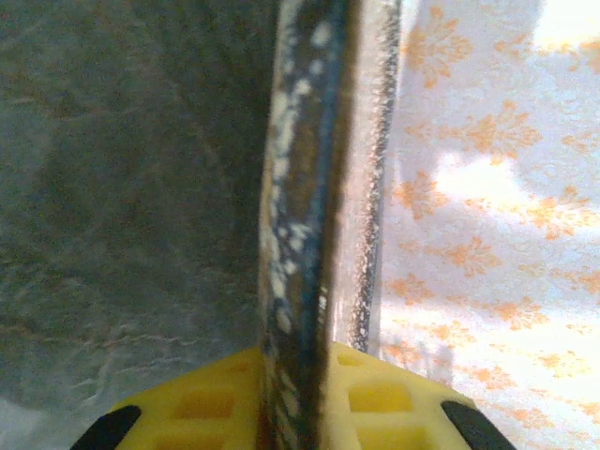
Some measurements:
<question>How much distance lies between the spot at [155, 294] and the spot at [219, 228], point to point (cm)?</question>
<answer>3.5 cm</answer>
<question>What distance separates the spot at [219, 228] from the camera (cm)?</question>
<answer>13.6 cm</answer>
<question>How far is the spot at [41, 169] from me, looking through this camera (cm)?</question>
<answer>7.6 cm</answer>
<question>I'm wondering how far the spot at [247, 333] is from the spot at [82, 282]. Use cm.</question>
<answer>9.3 cm</answer>
